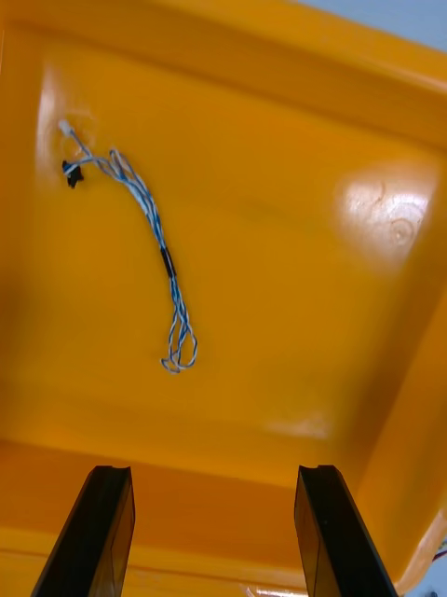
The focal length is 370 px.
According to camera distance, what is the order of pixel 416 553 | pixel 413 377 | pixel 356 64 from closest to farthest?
pixel 356 64
pixel 416 553
pixel 413 377

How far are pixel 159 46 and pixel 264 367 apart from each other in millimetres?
204

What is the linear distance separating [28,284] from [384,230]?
235 mm

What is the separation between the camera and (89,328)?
24.7 centimetres

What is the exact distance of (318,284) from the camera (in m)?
0.248

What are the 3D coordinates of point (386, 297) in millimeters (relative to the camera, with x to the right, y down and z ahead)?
(118, -1, 253)

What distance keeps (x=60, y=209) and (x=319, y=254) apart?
0.166 m

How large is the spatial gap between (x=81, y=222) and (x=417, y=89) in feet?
0.627

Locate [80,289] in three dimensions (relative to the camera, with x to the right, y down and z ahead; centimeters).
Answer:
(-8.8, -0.6, 24.0)

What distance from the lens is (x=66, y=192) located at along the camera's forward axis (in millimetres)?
222

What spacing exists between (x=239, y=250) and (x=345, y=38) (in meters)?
0.122

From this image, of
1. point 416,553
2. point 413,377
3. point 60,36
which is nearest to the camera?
point 60,36

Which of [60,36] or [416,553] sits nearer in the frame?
[60,36]

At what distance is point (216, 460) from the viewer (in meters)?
0.282

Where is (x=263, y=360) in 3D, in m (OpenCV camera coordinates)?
(0.034, 0.044, 0.260)

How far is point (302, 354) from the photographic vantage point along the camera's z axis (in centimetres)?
26.1

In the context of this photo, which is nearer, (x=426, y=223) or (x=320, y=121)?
(x=320, y=121)

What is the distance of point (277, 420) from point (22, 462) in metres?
0.185

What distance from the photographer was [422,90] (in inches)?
6.38

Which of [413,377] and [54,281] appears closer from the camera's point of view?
[54,281]

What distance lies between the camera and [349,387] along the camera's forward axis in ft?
0.890

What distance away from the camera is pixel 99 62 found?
8.00 inches

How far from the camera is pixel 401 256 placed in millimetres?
246
